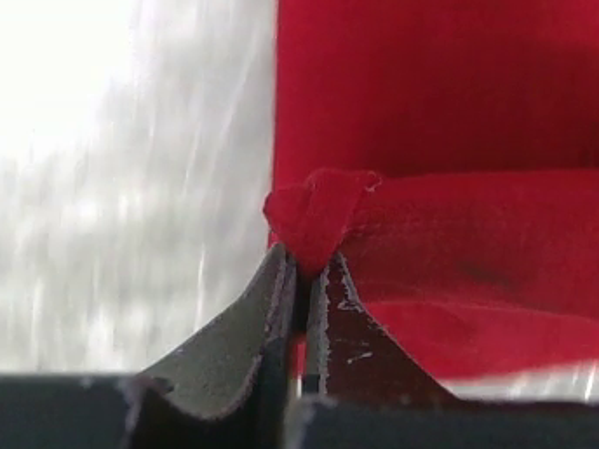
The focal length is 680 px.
- How much further from the lens than the surface at [323, 439] is the surface at [483, 350]? (in centimeters)
= 19.8
- How much further from the lens than the surface at [345, 197] is the surface at [227, 183]? (in centimeters)
= 5.5
- How much further from the lens than the surface at [126, 138] is the surface at [241, 277]? (in centimeters)
= 3.0
- How far is the surface at [87, 173] from me, looking through this camera? (in centimeters)
= 19.5
- Could you tell me how far apart the surface at [483, 350] and the surface at [126, 138] really are? (in centimeters)
= 13.5
